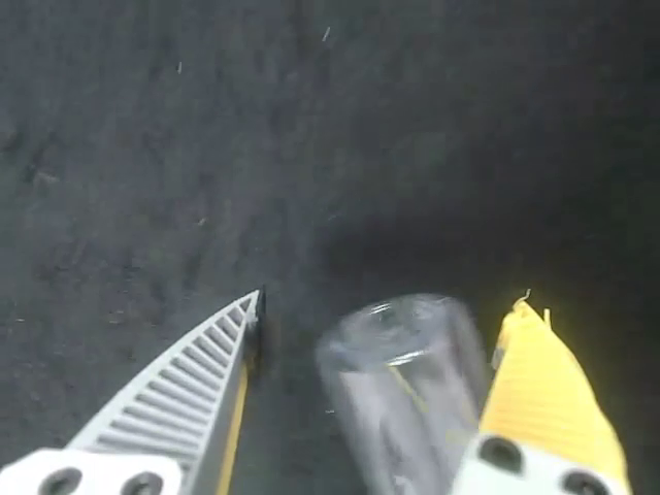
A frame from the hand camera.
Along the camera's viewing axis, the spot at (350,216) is 0.14 m out.
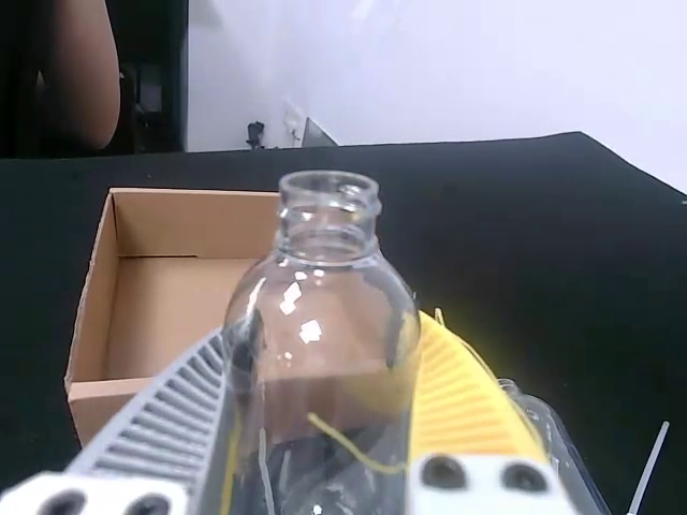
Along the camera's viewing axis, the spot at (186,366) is 0.10 m out.
